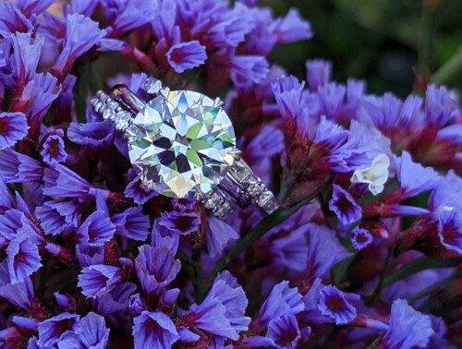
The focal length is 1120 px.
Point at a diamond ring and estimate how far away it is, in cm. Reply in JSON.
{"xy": [183, 146], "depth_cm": 10.9}
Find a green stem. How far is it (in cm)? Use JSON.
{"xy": [253, 238], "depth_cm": 11.2}
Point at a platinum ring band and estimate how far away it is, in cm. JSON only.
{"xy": [237, 168], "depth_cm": 11.1}
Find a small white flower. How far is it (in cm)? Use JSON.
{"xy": [373, 174], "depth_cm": 11.2}
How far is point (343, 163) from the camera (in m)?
0.109
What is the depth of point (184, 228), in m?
0.107
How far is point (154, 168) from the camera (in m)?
0.106
